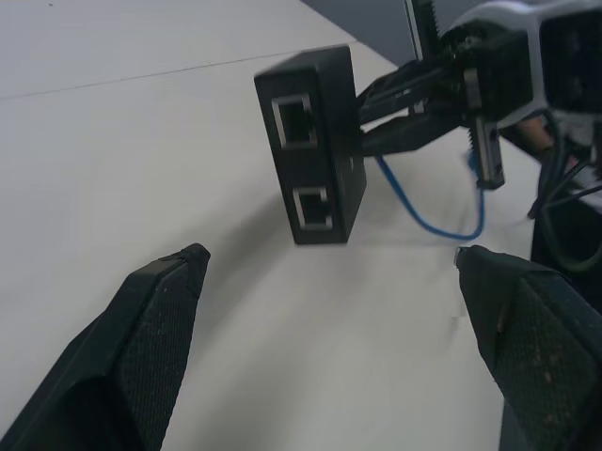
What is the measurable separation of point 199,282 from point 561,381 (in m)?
0.08

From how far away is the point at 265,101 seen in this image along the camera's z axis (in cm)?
12.4

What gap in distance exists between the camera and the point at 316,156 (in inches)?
5.10

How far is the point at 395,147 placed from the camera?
0.562 ft

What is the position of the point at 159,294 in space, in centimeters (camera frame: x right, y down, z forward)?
(-2.7, 1.3, 7.1)

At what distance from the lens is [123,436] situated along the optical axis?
6.2 cm

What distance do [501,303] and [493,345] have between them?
0.01 meters

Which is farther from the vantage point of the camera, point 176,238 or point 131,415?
point 176,238

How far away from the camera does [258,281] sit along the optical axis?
218 mm

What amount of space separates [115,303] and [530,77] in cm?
18.2

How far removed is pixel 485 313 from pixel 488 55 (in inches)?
4.77

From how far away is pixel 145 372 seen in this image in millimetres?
65

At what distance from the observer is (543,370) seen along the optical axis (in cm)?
6.6

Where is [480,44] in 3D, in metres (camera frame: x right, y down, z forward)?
(0.078, -0.080, 0.160)

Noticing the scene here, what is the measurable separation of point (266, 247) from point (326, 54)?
0.428 ft

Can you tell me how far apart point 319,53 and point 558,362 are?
0.401ft

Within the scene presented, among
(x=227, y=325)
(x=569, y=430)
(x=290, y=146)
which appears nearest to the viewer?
(x=569, y=430)

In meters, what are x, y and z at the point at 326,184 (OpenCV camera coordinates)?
(0.009, -0.015, 0.134)

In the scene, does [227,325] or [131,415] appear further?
[227,325]

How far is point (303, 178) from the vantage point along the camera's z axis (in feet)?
0.44

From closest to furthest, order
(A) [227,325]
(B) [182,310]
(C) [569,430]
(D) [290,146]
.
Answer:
(C) [569,430], (B) [182,310], (D) [290,146], (A) [227,325]

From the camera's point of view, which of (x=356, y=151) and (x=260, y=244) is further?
(x=260, y=244)

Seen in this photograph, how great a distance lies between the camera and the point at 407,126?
0.560 ft
